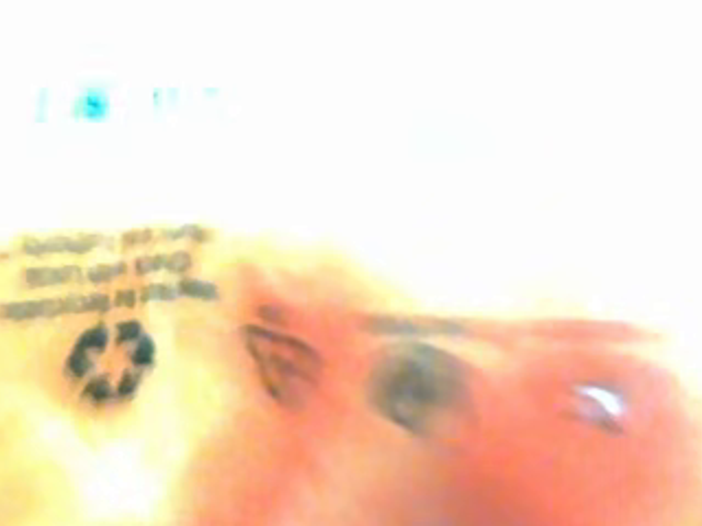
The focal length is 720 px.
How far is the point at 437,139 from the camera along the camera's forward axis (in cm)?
16.5

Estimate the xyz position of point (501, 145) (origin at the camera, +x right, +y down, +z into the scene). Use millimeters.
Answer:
(34, -27, 168)

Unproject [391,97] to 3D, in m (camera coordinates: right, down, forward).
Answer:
(0.009, -0.037, 0.161)

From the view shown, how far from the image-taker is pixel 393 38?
15.9 centimetres

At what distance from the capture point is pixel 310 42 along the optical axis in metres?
0.156

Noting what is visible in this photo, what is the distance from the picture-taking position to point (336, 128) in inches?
6.29

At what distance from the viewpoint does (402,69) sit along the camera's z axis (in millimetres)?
161

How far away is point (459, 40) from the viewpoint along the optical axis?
6.38 inches

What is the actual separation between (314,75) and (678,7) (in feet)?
0.279

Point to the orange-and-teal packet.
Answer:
(229,426)

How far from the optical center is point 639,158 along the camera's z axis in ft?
0.574

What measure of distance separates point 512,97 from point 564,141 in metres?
0.016

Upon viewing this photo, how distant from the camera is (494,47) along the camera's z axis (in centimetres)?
16.4

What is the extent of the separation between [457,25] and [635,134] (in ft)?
0.163
